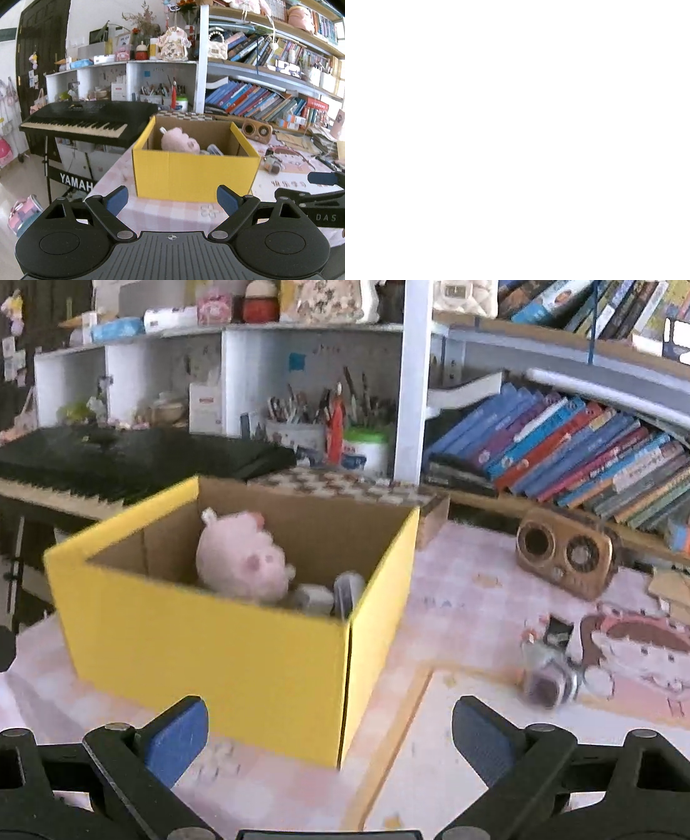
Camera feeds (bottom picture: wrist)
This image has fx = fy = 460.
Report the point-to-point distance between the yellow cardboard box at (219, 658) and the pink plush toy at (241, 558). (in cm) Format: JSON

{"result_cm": 14.8}

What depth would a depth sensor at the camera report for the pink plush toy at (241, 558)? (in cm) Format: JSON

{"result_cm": 40.2}

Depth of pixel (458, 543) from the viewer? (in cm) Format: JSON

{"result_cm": 64.7}

